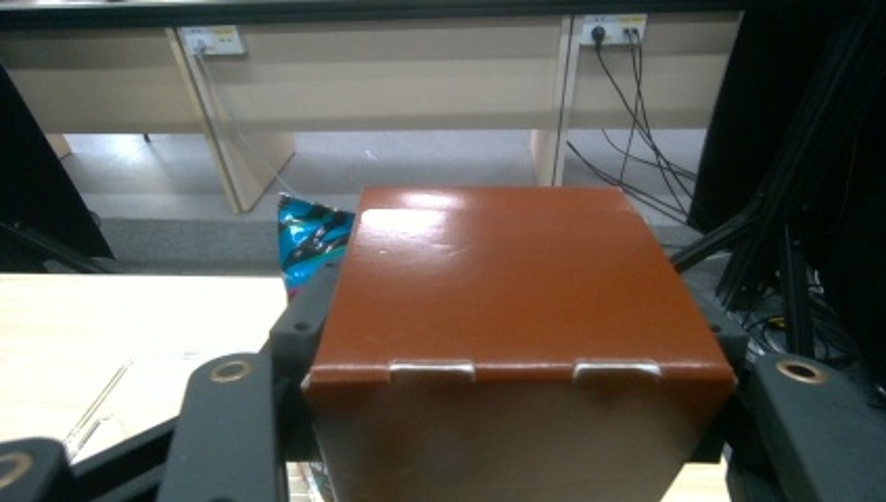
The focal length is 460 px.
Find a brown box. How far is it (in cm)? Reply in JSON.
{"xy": [517, 304], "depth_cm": 7.2}
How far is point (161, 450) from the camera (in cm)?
7.0
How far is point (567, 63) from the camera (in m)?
1.335
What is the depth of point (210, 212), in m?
1.763
